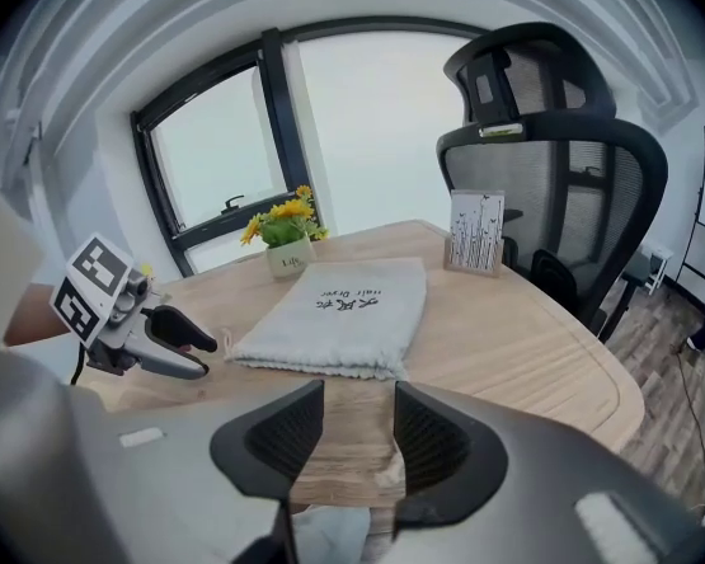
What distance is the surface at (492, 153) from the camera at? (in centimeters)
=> 28.8
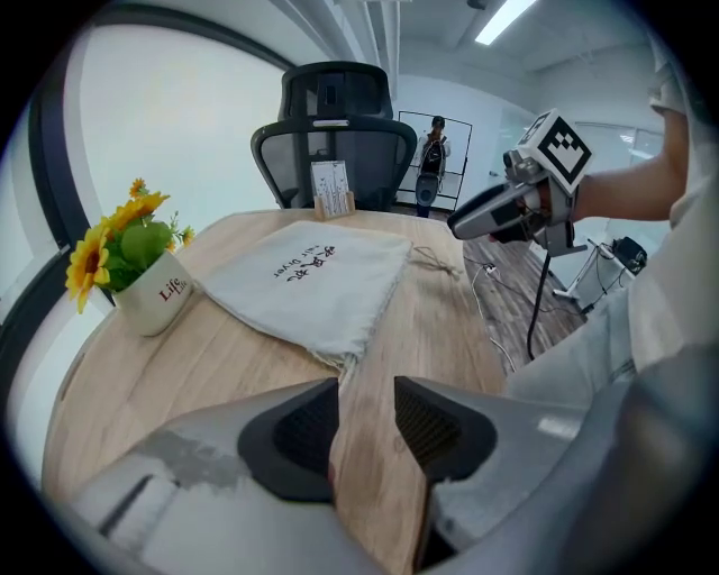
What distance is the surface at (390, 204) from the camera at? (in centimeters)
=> 61.8
